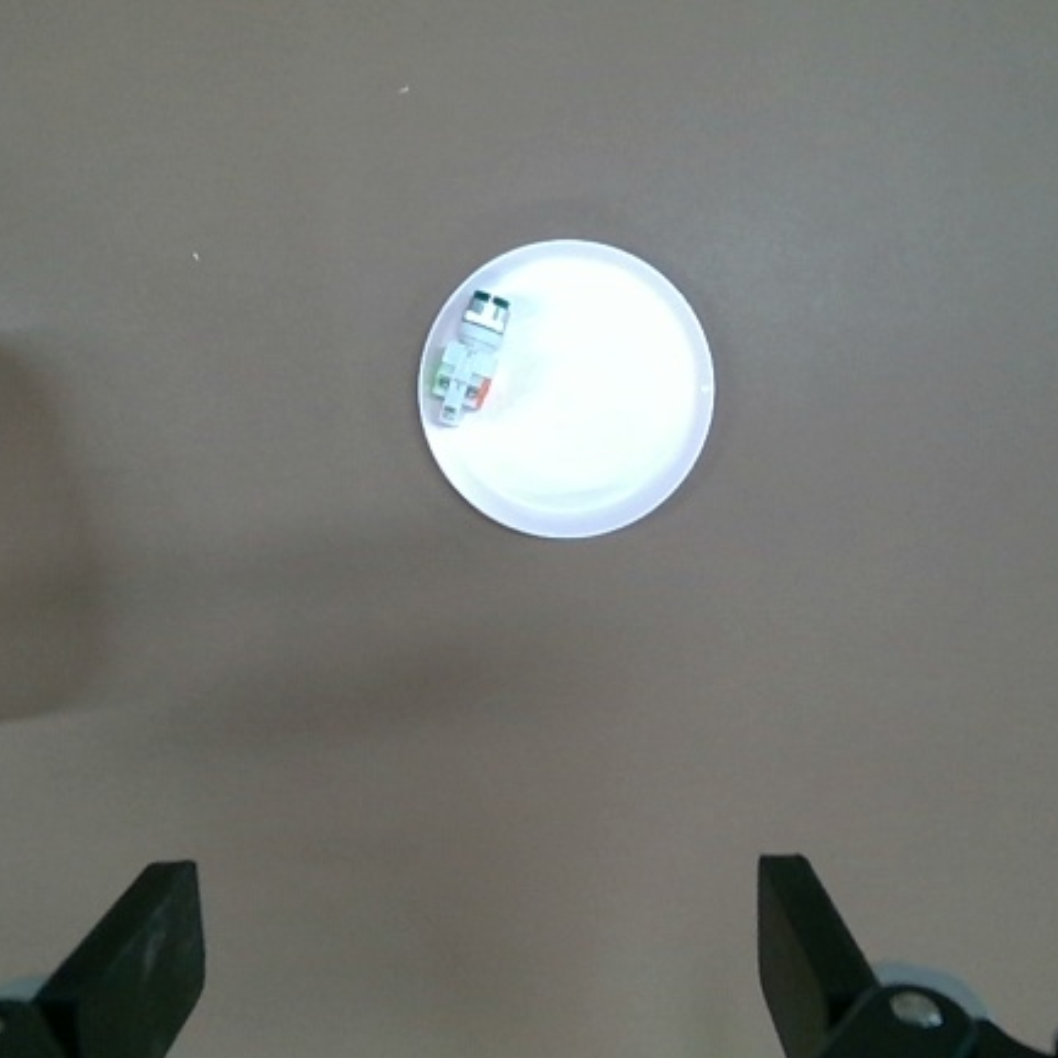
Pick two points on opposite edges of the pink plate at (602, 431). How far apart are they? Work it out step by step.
Actual size ≈ 18.6 cm
Edges: (566, 240), (566, 538)
Size in pixels = 538 - 240 = 298 px
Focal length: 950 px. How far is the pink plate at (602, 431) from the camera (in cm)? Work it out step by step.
Depth = focal length * actual size / size in pixels = 950 * 18.6 / 298 = 59.3 cm
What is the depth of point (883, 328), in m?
0.60
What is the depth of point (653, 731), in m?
0.64
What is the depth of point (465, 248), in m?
0.59
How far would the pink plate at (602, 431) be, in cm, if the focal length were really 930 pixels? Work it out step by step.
Depth = focal length * actual size / size in pixels = 930 * 18.6 / 298 = 58.0 cm
